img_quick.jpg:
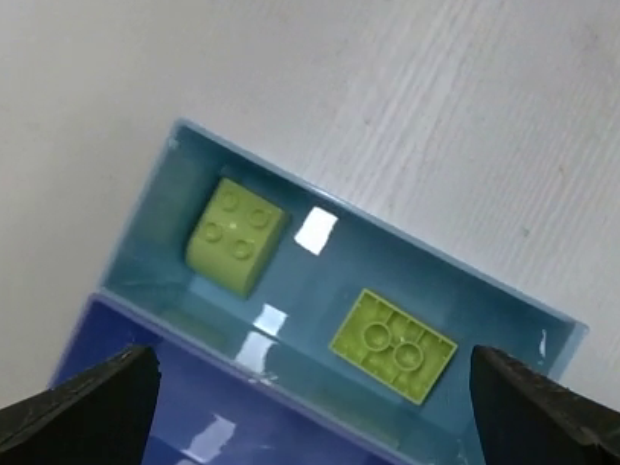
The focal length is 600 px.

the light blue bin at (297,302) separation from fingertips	139 mm
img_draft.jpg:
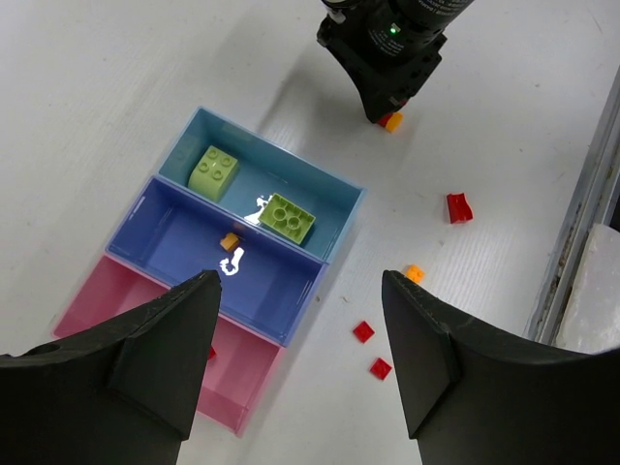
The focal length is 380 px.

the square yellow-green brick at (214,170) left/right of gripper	left
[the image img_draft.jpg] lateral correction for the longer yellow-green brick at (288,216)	left 18 mm
